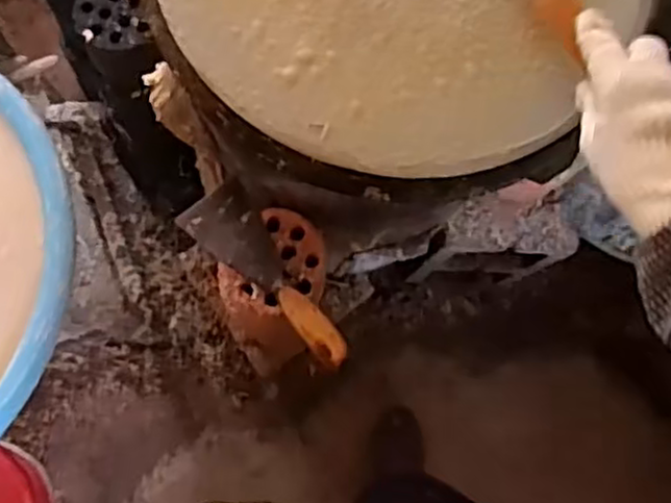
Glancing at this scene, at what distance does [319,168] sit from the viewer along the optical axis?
0.550 m

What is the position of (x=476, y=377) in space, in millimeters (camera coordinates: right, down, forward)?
(265, 235, 1508)

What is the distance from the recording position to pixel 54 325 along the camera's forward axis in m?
0.738

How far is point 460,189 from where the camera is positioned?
57.0 cm

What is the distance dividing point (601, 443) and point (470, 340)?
0.907ft

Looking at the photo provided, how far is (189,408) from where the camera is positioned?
138.2 centimetres

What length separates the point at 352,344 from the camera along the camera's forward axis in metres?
1.447

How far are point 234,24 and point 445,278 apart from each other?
99.4 centimetres

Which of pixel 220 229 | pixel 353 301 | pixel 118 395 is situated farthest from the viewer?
pixel 118 395

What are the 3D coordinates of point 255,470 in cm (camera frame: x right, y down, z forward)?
(-14.5, 38.2, 138.5)

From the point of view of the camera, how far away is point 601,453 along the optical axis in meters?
1.408

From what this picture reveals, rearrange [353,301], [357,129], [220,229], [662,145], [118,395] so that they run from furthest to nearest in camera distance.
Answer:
1. [118,395]
2. [353,301]
3. [220,229]
4. [357,129]
5. [662,145]

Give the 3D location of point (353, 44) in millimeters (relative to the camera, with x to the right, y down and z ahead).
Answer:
(13, -155, 551)

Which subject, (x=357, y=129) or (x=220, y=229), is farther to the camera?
(x=220, y=229)

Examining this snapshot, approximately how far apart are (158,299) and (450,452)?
645 mm

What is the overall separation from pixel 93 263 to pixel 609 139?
0.679 m

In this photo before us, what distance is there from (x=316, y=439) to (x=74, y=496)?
43.4cm

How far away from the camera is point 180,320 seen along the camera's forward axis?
1.386 m

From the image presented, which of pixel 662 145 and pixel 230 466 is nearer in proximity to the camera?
pixel 662 145

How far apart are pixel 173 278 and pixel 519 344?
0.655 m

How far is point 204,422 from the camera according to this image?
138.1 centimetres

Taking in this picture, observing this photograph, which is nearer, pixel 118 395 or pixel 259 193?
pixel 259 193

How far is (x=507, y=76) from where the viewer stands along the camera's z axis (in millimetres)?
559
